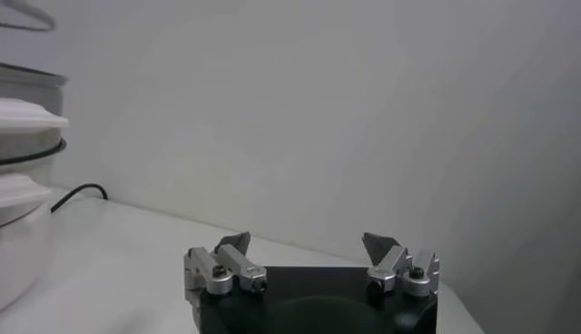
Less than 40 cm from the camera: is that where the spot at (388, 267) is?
Yes.
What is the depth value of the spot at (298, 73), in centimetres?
49.5 cm.
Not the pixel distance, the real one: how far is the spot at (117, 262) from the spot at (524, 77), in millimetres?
650 mm.
